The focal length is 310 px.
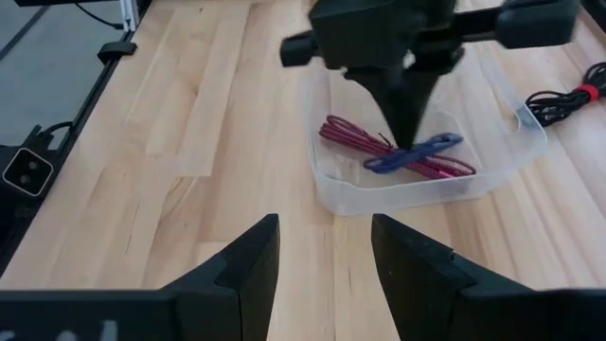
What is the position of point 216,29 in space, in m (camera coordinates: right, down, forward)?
(-0.142, -0.241, 0.516)

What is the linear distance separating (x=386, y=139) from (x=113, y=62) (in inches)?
17.58

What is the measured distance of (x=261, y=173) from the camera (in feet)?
1.148

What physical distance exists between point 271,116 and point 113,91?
249 mm

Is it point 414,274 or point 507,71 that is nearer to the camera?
point 414,274

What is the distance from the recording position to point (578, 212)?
297 millimetres

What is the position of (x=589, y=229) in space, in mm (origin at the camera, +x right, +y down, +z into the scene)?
(273, 54, 287)

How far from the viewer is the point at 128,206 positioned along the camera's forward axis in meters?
0.339

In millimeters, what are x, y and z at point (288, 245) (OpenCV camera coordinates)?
(-12, 71, 301)

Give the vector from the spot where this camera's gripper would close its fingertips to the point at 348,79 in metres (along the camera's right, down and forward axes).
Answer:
(0.026, -0.089, 0.122)

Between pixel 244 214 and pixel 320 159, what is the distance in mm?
105

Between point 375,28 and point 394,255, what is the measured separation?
0.371ft

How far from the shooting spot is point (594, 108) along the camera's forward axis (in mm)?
363

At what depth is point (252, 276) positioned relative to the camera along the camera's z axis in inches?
2.57

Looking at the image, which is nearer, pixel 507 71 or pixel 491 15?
pixel 491 15

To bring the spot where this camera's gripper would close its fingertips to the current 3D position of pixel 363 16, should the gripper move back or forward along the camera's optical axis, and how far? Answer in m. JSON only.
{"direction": "forward", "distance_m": 0.039}

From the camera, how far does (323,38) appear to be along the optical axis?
6.46 inches

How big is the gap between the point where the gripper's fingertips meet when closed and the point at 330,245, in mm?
197

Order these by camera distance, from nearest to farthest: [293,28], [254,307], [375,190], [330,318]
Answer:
[254,307], [330,318], [375,190], [293,28]

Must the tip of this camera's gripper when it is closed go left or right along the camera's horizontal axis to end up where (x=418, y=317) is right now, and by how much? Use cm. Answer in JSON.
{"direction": "right", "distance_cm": 1.9}

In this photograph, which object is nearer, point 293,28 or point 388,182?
point 388,182

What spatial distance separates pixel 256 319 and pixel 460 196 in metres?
0.299

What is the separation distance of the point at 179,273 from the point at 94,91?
32.7 centimetres

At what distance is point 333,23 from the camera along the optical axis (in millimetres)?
156

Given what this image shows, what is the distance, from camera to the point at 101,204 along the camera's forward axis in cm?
34.4

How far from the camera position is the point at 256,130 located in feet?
1.265

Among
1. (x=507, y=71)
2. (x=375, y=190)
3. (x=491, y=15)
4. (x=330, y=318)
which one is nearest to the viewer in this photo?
(x=491, y=15)
